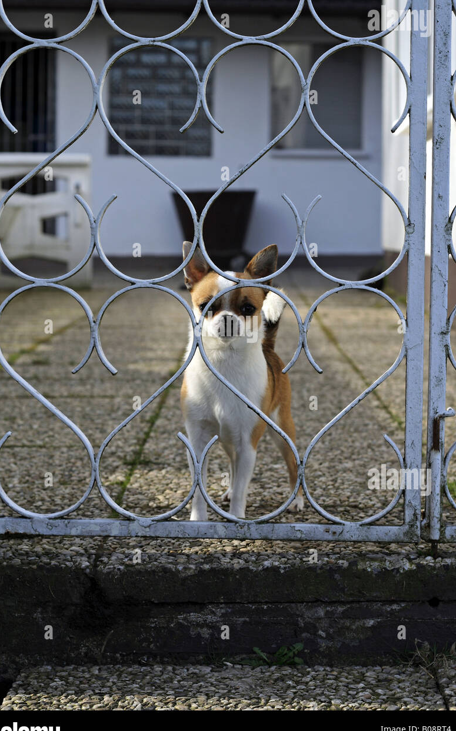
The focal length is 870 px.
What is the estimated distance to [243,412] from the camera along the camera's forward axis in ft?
7.79

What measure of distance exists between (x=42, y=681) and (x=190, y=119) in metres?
1.37

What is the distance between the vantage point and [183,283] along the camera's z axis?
961cm

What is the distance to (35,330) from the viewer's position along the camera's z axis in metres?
6.54

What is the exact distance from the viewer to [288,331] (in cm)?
671

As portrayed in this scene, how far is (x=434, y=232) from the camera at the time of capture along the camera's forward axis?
2142mm

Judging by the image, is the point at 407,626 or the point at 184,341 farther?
the point at 184,341

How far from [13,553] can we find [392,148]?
704cm

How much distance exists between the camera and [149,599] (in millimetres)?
2161

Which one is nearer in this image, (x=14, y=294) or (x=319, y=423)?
(x=14, y=294)

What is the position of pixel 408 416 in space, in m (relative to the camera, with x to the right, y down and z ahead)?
(0.45, 0.13, 2.16)

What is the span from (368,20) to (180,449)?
32.5 ft

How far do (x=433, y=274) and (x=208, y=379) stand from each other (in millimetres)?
667

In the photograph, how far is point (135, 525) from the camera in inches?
86.9

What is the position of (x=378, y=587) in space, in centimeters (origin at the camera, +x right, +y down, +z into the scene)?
(37, 55, 215)

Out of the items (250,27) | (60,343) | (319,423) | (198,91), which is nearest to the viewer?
(198,91)

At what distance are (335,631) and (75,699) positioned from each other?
2.14ft

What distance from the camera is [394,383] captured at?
4.80 metres

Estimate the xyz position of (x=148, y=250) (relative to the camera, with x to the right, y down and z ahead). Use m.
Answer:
(-1.10, -1.60, 12.03)

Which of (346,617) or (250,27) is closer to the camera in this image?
(346,617)

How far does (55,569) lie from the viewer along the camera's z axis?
2.15 meters

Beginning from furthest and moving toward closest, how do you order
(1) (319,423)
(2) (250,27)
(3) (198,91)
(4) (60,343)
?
1. (2) (250,27)
2. (4) (60,343)
3. (1) (319,423)
4. (3) (198,91)

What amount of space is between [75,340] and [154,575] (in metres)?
4.13
